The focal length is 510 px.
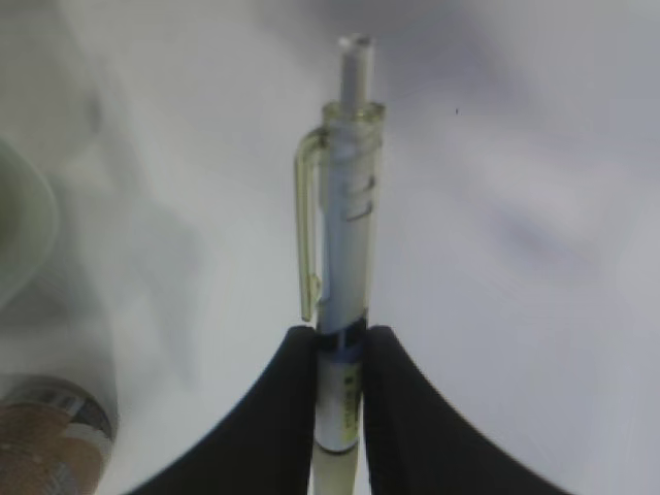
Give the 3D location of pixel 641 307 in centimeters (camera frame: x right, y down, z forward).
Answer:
(15.7, 3.9, 25.8)

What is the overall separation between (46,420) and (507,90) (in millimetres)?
241

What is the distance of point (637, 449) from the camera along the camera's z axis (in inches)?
10.74

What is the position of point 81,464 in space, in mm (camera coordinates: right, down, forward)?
(-102, 96, 209)

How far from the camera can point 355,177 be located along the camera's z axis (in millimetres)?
87

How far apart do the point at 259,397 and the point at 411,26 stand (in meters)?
0.185

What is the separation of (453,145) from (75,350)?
0.196 meters

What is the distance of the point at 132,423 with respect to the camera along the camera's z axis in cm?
24.3

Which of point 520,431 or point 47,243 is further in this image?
point 520,431

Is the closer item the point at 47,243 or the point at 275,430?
the point at 275,430

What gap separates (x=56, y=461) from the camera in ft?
0.641

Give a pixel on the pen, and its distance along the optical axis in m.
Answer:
(345,237), 0.093 m

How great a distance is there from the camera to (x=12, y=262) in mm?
222

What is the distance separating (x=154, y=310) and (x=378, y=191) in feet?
0.384

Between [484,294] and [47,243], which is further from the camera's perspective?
[484,294]

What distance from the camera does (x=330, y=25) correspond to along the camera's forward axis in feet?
0.716

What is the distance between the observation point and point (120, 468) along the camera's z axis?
0.807ft

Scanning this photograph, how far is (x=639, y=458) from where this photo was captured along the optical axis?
0.274 meters
